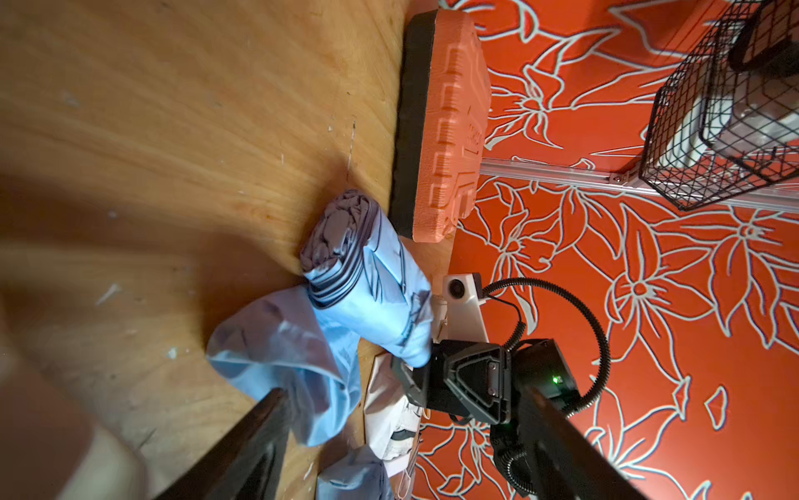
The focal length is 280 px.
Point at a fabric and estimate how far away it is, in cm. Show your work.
Location: (356, 478)
Endpoints: (321, 472), (385, 472)
Size in the image = 385 - 321 = 64 px
Actual size ≈ 5.4 cm
Depth = focal length * actual size / size in the image = 280 * 5.4 / 64 = 23.6 cm
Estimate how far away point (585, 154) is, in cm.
65.0
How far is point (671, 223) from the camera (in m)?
0.676
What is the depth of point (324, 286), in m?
0.158
